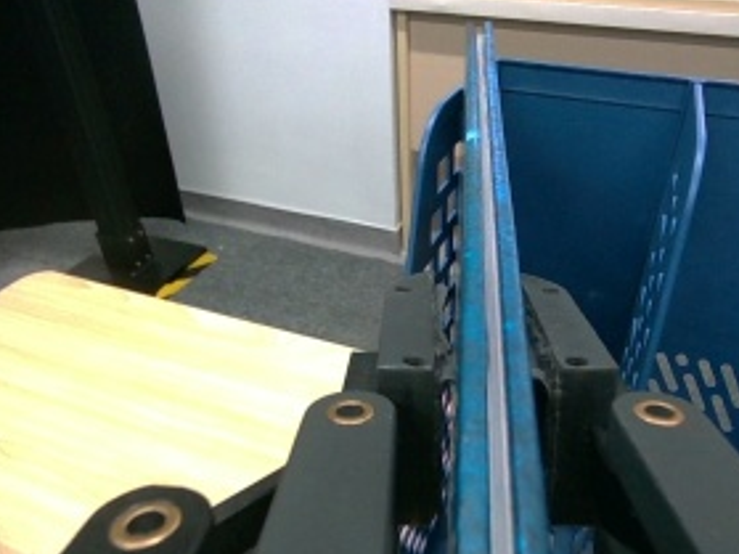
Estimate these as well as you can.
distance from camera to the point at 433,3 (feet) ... 4
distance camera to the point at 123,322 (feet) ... 2
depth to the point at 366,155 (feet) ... 5
